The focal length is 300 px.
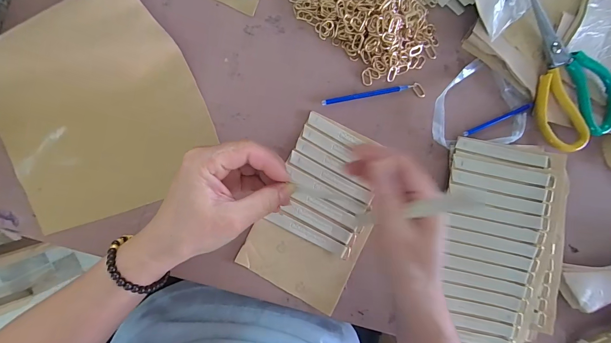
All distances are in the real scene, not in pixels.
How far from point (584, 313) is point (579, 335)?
0.030 metres

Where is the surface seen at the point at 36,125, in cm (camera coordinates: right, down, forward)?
(-25.1, -4.3, 28.4)

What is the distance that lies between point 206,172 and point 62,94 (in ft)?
0.597

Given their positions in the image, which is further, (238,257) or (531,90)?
(531,90)

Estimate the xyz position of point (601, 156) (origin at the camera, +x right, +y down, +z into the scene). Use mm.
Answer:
(378, -19, 389)

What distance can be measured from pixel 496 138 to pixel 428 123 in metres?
0.086

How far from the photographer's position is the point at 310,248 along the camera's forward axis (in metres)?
0.331

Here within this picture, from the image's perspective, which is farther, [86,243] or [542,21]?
[542,21]

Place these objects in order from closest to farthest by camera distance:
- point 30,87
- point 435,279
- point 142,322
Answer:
point 435,279 → point 30,87 → point 142,322

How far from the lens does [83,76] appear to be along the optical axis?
0.283m

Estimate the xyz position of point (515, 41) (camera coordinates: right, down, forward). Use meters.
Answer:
(0.241, -0.149, 0.349)

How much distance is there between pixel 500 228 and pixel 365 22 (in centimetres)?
27.0

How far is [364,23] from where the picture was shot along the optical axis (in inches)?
12.54

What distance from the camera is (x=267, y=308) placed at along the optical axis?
13.31 inches

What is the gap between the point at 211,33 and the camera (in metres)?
0.312

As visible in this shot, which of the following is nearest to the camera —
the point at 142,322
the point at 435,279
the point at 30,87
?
the point at 435,279

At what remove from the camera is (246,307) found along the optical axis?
0.333 m

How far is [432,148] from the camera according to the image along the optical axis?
351 millimetres

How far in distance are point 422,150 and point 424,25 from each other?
13.9cm

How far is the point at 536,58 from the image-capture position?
35.8cm

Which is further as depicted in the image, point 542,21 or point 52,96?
point 542,21

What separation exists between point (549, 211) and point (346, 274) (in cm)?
22.7

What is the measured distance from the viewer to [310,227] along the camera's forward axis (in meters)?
0.330
